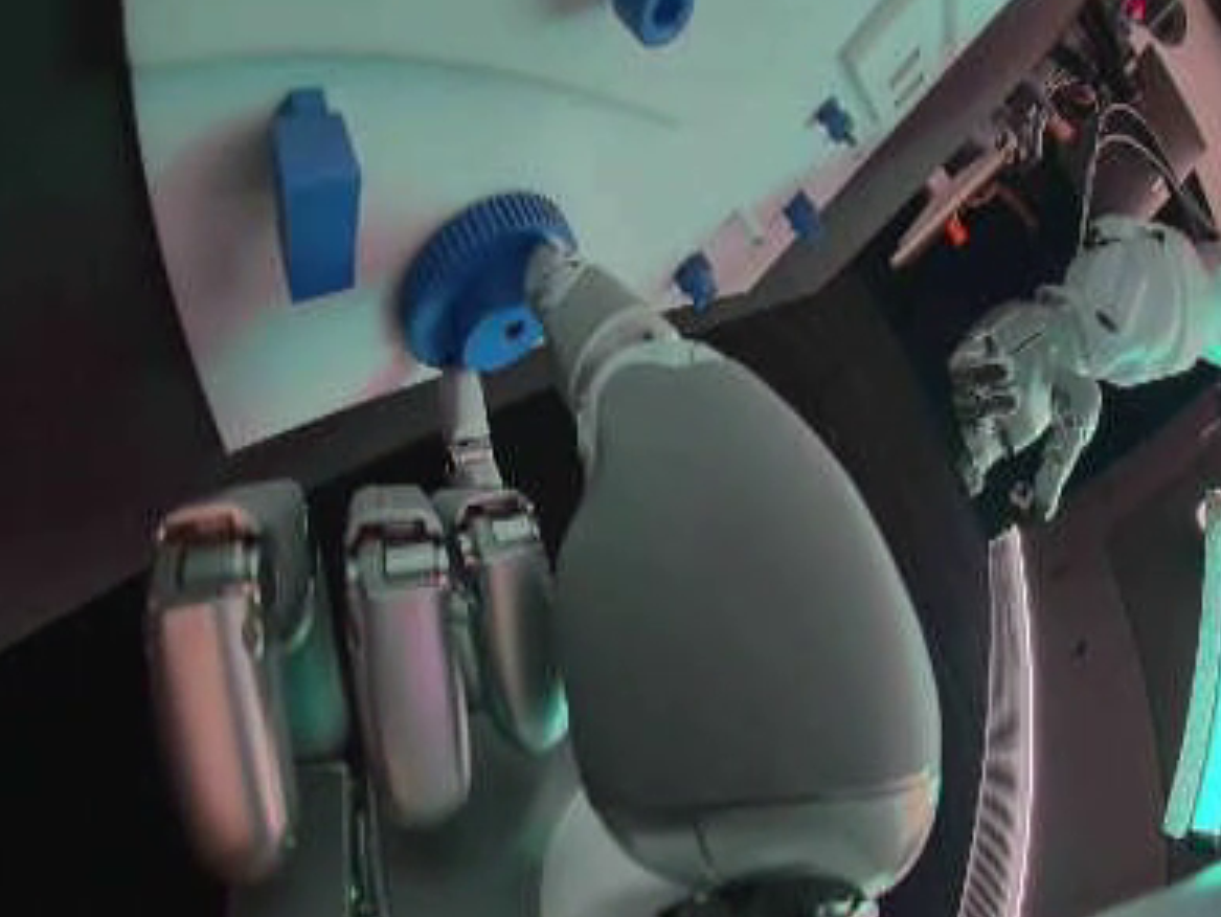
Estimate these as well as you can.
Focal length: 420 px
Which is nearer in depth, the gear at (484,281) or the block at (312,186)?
The block.
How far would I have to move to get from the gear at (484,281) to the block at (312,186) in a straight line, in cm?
6.9 centimeters.
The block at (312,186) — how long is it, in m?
0.030 meters.
